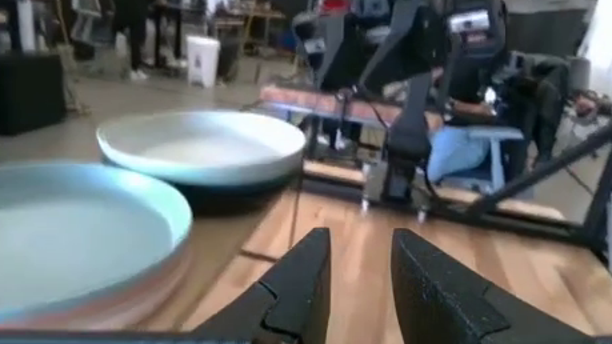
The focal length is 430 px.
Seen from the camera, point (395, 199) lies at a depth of 82.6 cm.
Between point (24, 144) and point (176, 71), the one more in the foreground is point (24, 144).
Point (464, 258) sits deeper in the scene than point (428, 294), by 59.8 cm.
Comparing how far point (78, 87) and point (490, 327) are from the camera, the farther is point (78, 87).
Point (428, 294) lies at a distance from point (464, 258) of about 65.2 cm.
